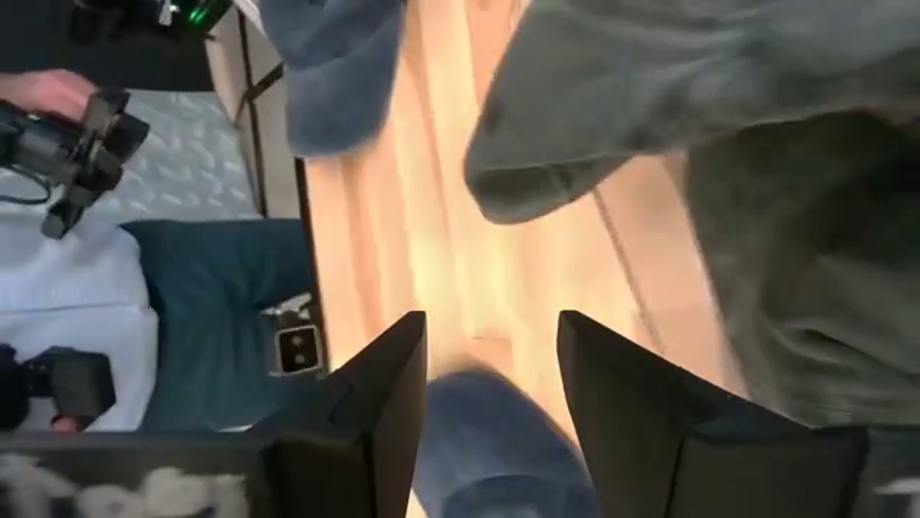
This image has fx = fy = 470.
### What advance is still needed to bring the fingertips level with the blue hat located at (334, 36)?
12.2 in

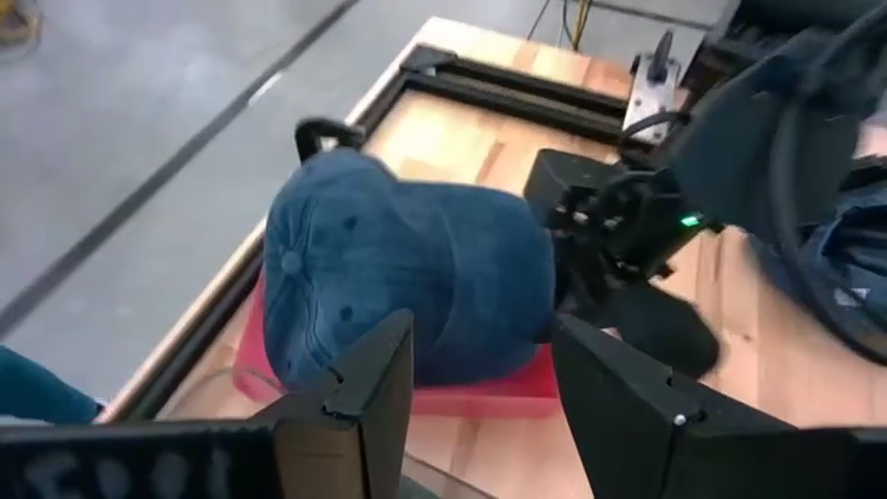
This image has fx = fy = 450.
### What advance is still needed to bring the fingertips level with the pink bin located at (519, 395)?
7.8 in

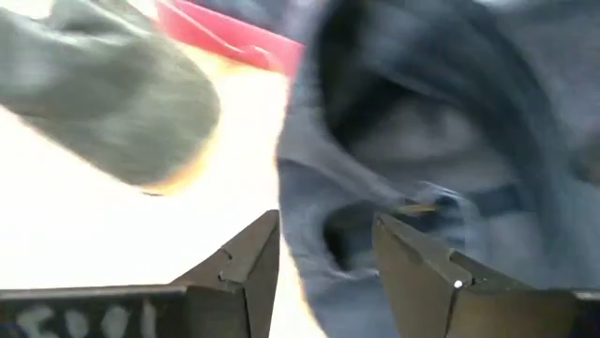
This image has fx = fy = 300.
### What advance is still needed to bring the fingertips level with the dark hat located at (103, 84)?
6.2 in

